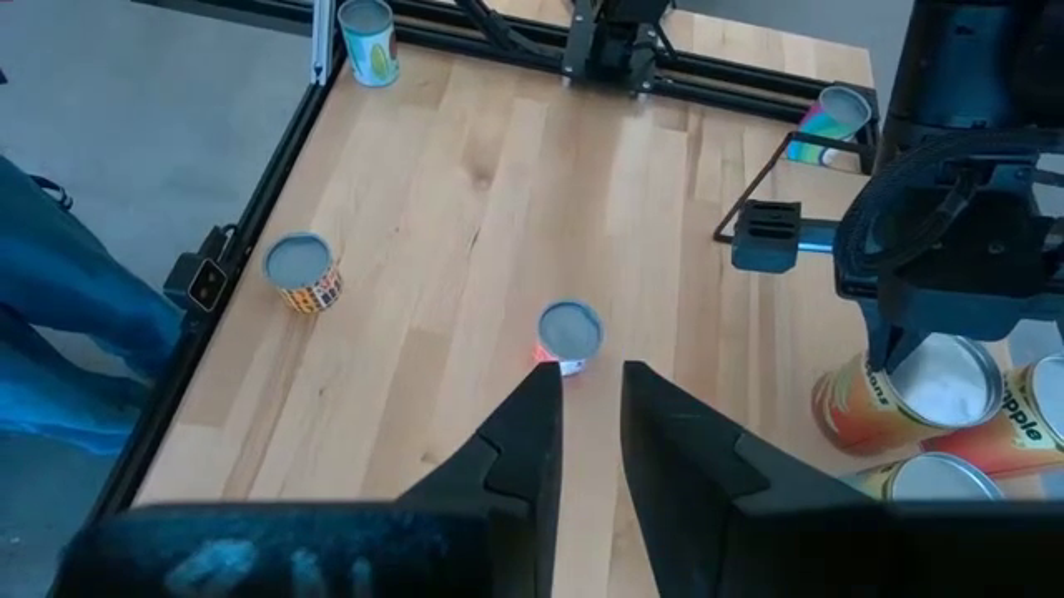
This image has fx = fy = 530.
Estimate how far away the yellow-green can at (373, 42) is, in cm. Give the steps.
Real size: about 6.0 cm
Edge pixels: (345, 45), (393, 40)
Size in the image = sqrt((393 - 345)^2 + (45 - 40)^2) = 48 px
Depth = focal length * real size / size in the image = 530 * 6.0 / 48 = 66.2 cm
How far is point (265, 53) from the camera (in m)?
1.900
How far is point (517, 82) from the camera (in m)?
0.738
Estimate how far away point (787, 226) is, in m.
0.293
